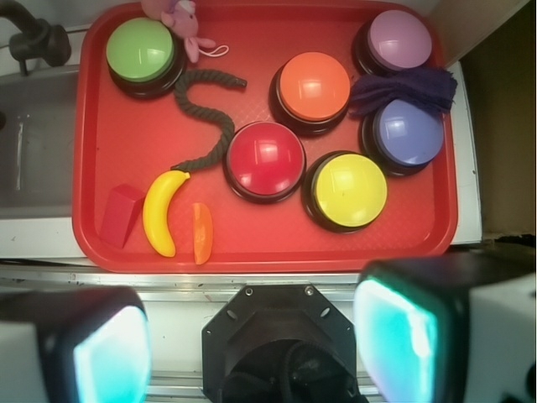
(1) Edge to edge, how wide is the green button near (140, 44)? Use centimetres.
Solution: Roughly 6.8 centimetres.
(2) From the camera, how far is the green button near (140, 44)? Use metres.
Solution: That's 0.271 metres.
